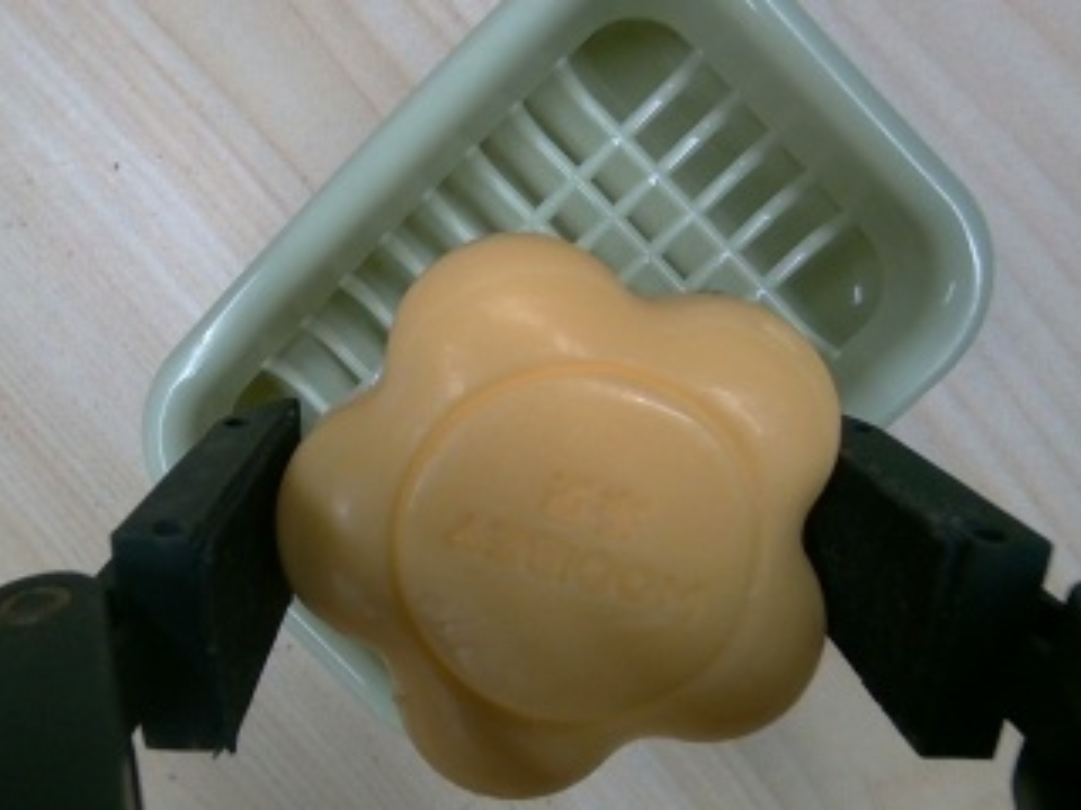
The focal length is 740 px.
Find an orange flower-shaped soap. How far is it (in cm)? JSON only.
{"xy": [562, 507], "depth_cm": 7.1}
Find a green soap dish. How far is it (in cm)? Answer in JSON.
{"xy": [923, 217], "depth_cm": 10.7}
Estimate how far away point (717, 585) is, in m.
0.071
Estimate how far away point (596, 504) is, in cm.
7.1
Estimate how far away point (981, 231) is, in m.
0.106
